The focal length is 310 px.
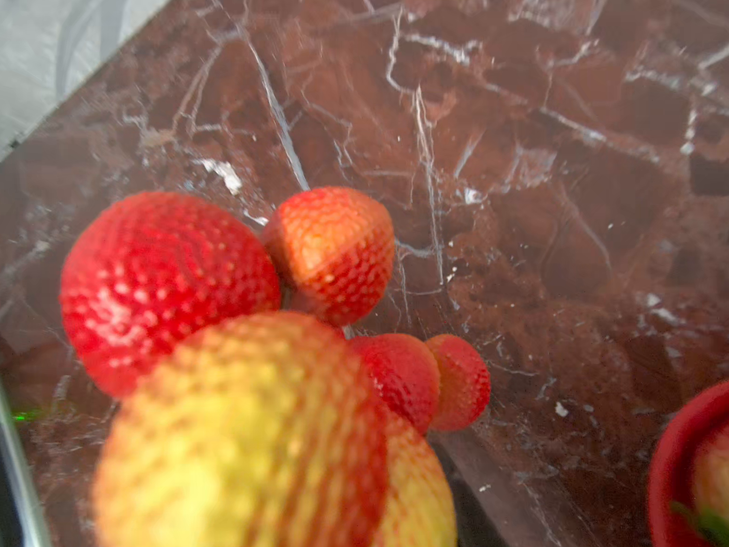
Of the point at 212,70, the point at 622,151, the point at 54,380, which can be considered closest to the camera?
the point at 622,151

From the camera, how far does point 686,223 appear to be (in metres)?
0.176

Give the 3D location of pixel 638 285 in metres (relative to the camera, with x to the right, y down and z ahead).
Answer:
(0.148, 0.006, 0.172)

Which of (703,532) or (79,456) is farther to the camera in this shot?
(79,456)

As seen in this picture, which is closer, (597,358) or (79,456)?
(597,358)

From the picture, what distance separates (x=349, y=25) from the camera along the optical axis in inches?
10.43

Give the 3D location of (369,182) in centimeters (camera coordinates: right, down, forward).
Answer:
(0.3, -6.0, 22.2)

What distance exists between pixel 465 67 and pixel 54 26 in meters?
0.452

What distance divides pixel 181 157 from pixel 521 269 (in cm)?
27.6

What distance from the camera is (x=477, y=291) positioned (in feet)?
0.615

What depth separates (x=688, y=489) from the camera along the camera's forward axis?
0.383 feet

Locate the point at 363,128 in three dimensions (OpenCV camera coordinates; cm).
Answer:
(-0.1, -10.1, 23.5)

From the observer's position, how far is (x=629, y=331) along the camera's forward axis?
167 millimetres

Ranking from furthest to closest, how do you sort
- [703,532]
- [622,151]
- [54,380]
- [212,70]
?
1. [212,70]
2. [54,380]
3. [622,151]
4. [703,532]

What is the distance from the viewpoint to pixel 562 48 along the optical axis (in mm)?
219

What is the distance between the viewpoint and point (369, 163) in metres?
0.226

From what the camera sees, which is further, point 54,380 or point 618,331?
point 54,380

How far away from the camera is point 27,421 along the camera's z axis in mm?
227

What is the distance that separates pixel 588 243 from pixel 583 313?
39 mm

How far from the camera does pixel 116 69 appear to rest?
1.031ft

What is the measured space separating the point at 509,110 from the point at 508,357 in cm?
15.3

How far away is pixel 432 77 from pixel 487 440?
0.229 metres

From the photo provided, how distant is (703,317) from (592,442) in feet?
0.271
